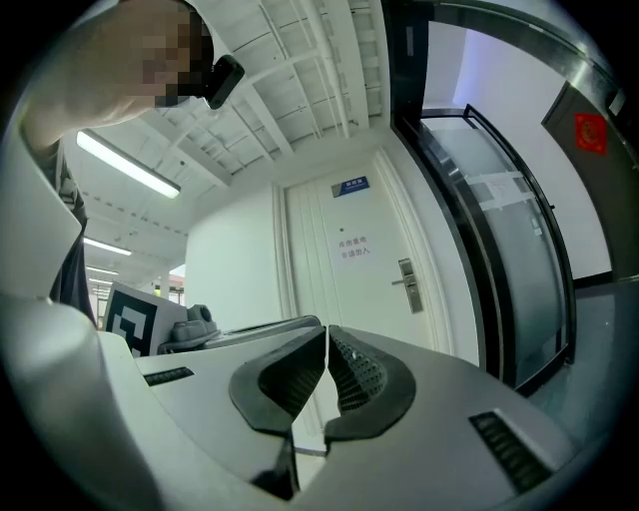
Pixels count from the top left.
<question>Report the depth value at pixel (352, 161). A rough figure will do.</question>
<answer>114 cm</answer>
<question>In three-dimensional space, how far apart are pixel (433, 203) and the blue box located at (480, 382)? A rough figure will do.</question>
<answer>I can't see the blue box here.</answer>
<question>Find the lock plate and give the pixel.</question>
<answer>(406, 285)</answer>
